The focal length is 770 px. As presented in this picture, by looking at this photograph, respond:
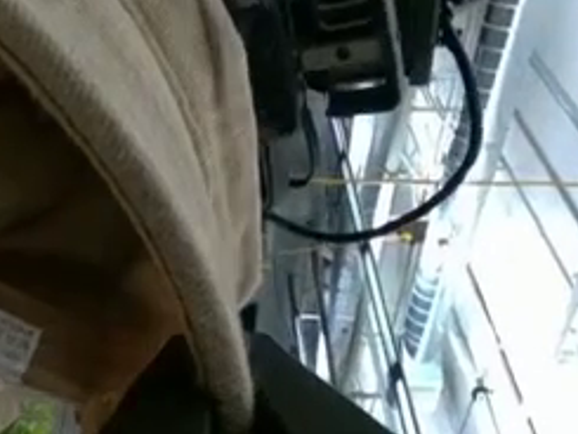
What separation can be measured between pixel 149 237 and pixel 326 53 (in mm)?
282

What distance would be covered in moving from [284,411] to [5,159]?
0.067 m

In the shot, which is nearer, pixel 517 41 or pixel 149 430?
pixel 149 430

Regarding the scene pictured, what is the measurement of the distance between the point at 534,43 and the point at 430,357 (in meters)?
2.067

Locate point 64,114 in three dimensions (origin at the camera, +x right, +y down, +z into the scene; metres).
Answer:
(-0.023, -0.011, 0.077)

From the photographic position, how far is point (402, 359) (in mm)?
5254

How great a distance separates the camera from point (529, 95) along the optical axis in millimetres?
4820

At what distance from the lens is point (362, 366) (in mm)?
5312

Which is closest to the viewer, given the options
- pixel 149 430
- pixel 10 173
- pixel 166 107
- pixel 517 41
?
pixel 149 430

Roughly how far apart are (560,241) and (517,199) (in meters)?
0.502

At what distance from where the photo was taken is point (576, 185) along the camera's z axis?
4.075 meters

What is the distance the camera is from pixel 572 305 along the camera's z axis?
419.0cm

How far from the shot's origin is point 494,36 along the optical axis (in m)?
4.892

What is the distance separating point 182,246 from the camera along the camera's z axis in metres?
0.081

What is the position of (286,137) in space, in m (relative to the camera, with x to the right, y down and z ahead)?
(-0.002, -0.036, 0.351)

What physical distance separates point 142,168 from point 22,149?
0.160ft

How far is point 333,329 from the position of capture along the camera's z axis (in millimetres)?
5378

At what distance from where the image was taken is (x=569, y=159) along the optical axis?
4.380 m

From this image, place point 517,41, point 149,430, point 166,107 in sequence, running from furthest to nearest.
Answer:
point 517,41
point 166,107
point 149,430

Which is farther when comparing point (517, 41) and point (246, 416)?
point (517, 41)

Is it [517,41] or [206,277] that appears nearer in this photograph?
[206,277]

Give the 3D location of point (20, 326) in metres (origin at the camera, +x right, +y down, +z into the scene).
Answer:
(-0.046, 0.019, 0.124)
